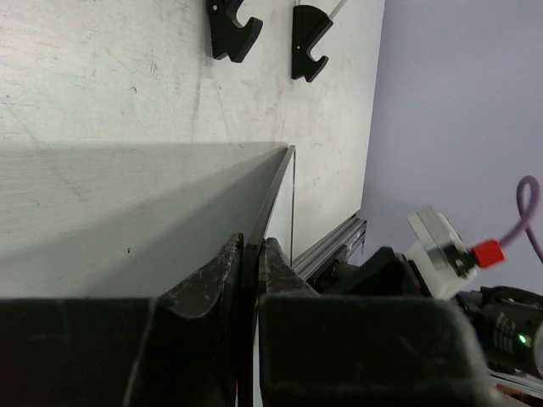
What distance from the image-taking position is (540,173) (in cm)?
66.6

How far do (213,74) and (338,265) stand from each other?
0.457m

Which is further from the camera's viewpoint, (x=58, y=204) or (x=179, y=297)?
(x=58, y=204)

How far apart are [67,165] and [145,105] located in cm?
5.9

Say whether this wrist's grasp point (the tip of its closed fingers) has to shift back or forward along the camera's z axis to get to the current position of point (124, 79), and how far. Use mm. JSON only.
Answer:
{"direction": "forward", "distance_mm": 30}

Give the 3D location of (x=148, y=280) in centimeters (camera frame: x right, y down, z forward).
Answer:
(-7.7, 4.9, 22.0)

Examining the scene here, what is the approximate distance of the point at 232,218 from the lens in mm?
300

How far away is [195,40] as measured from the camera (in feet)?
0.731

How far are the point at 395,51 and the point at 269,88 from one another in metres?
0.565

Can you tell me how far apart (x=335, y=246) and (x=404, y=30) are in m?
0.507

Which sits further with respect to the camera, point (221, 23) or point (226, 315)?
point (221, 23)

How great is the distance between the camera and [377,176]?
2.676ft

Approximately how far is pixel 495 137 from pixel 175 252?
0.731 m

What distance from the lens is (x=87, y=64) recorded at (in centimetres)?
16.1

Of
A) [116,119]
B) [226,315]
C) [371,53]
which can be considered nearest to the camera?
[226,315]

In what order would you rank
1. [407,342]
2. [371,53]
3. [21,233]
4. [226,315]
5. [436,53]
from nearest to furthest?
1. [407,342]
2. [226,315]
3. [21,233]
4. [371,53]
5. [436,53]

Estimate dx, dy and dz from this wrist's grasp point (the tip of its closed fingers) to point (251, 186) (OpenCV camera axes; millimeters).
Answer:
(-8, -36, 172)

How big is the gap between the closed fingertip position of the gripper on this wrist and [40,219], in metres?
0.099

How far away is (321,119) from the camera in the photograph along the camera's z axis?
0.461m

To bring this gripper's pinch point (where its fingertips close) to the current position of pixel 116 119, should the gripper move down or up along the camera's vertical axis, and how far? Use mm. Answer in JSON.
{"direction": "up", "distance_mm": 64}

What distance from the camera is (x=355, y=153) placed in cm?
67.0

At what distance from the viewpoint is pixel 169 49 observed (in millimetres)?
204

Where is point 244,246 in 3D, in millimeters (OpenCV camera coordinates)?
(-8, 16, 131)

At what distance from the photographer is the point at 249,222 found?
1.078 ft

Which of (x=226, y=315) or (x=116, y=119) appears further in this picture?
(x=116, y=119)

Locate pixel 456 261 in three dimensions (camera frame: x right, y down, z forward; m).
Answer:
(0.151, 0.043, 0.261)

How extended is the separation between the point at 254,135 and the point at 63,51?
17.9 centimetres
